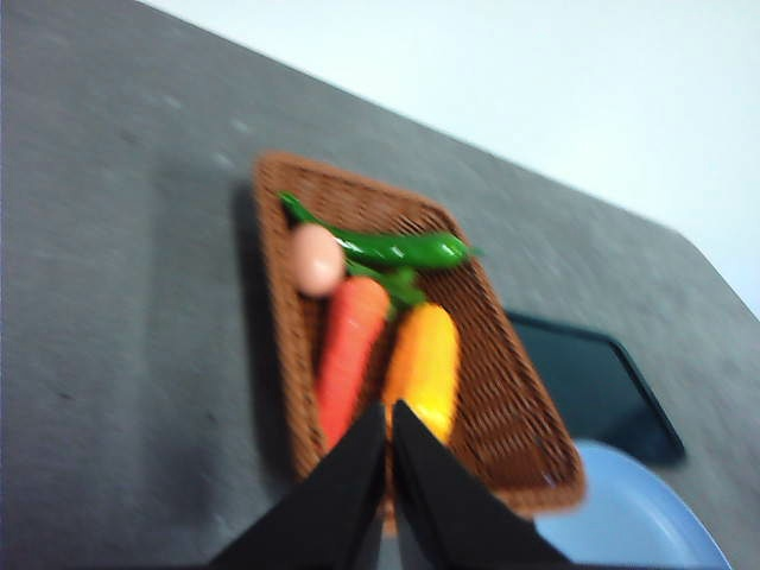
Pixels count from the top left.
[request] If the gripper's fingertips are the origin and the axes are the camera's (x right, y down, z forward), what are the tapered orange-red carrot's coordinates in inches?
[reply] [-1.1, 0.5, 8.8]
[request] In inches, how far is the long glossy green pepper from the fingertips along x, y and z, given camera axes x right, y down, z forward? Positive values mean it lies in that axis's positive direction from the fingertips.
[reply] [0.1, -2.5, 13.1]
